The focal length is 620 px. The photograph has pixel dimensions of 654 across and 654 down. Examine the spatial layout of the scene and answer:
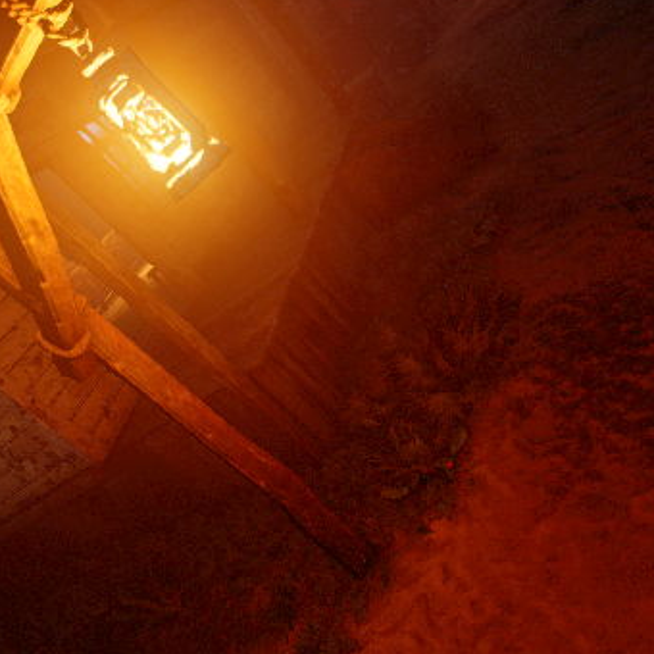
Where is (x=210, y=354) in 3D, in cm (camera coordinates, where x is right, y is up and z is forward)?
(-81, -20, 438)

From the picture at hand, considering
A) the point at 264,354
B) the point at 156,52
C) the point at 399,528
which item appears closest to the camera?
the point at 399,528

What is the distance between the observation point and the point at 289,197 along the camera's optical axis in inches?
271

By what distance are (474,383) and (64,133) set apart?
5.81 metres

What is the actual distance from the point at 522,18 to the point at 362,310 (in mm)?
7735

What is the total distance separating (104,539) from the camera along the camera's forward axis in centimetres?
635

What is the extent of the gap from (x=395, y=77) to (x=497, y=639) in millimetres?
14528

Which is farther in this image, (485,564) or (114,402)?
(114,402)

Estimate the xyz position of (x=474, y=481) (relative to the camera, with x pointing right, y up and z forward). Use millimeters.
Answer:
(883, -930, 3616)

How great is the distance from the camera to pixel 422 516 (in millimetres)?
3696

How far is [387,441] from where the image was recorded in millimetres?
4221

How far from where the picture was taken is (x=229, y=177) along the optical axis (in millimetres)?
9701

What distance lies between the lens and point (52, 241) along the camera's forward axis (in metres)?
2.39

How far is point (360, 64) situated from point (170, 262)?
9679 millimetres

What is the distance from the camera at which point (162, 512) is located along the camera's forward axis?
18.8 feet

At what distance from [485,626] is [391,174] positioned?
5.75 m

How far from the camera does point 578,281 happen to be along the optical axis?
4.34 metres

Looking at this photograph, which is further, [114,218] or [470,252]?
[114,218]

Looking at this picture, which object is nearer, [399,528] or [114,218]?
[399,528]

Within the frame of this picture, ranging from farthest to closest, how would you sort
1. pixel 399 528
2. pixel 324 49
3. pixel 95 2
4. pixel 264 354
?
pixel 324 49, pixel 95 2, pixel 264 354, pixel 399 528

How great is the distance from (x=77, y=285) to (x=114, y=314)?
2.12 meters

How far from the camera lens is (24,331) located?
18.2 feet

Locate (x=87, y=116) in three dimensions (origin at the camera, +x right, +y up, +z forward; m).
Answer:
(-2.88, 2.54, 7.66)
